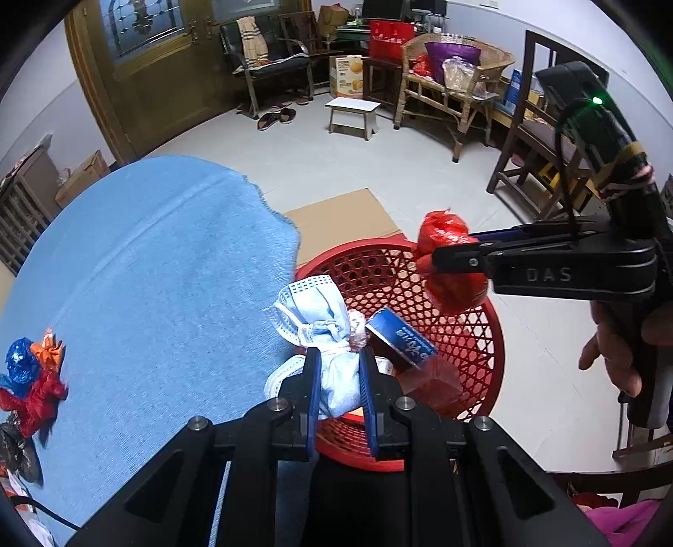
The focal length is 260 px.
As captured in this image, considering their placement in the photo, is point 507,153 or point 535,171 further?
point 535,171

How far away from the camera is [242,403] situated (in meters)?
0.158

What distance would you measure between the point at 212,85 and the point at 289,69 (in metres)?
0.834

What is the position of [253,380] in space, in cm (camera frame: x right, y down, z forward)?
(-5.7, 6.3, 16.6)

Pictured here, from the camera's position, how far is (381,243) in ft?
0.913

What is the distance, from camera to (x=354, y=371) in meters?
0.111

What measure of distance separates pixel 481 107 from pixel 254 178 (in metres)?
1.438

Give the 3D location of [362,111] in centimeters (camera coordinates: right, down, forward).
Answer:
(15.8, -101.2, 120.9)

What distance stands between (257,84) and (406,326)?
2548mm

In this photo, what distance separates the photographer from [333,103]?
1.253 m

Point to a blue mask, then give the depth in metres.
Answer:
(324, 320), 0.134 metres

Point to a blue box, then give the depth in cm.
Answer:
(400,337), 29.8 cm

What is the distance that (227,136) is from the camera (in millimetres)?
1567

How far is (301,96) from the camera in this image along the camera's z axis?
1835 millimetres

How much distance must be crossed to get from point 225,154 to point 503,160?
163.6 cm

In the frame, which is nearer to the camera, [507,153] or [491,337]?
[491,337]

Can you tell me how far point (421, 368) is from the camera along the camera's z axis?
0.267 metres

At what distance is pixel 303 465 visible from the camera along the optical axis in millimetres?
143
